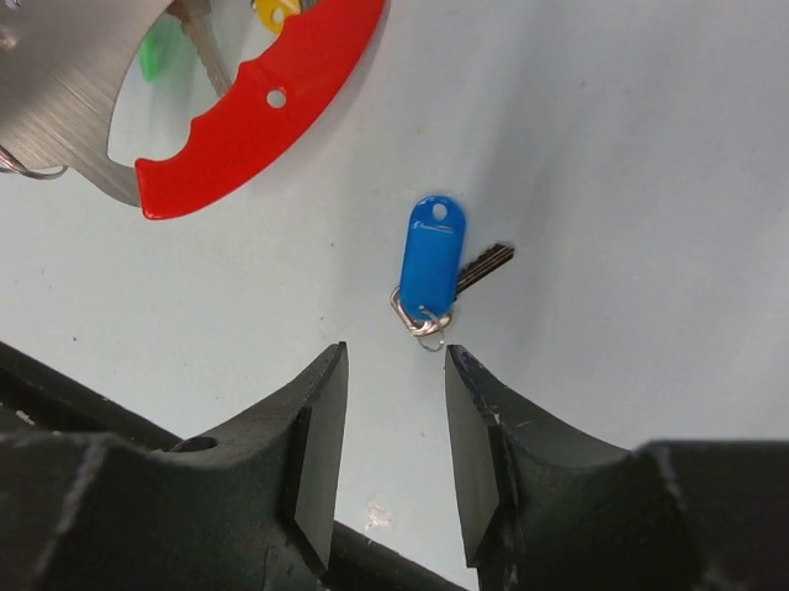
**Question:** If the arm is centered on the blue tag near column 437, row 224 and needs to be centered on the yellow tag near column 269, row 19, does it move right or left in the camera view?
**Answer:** Left

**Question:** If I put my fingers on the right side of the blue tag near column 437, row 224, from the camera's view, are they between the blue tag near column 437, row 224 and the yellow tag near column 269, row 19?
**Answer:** No

